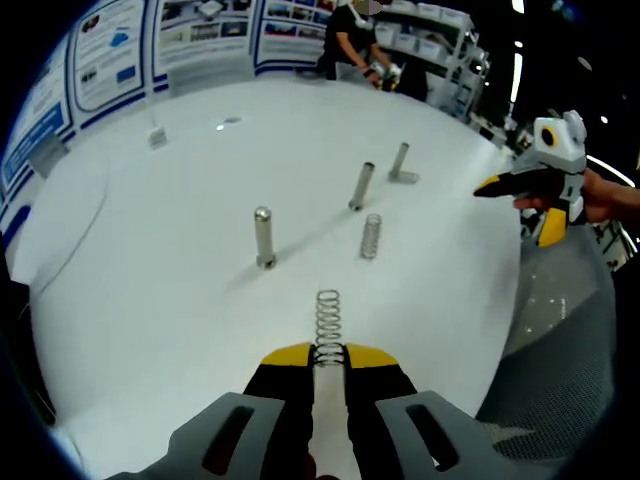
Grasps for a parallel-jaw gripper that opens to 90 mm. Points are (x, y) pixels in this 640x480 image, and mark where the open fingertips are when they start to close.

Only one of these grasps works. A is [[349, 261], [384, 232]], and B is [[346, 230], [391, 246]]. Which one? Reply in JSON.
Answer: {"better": "B", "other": "slips"}

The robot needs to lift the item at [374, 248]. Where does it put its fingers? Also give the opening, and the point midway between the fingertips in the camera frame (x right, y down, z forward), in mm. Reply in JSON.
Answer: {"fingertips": [[352, 229], [387, 240]], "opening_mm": 39, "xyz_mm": [48, -10, 216]}

